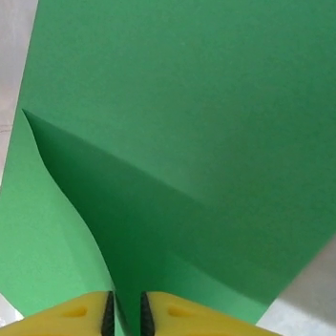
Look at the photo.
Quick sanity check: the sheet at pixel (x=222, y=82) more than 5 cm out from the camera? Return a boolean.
True

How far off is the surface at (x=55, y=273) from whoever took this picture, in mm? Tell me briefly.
The camera is separated from the surface at (x=55, y=273) by 141 mm.

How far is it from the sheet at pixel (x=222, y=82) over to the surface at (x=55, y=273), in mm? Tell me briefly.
distance from the sheet at pixel (x=222, y=82) to the surface at (x=55, y=273) is roughly 97 mm

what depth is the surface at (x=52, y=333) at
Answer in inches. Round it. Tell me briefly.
The estimated depth of the surface at (x=52, y=333) from the camera is 3 in.

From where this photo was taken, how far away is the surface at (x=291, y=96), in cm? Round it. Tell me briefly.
The distance between the lens and the surface at (x=291, y=96) is 8 cm.

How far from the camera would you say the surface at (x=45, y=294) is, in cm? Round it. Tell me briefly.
The surface at (x=45, y=294) sits 15 cm from the camera.

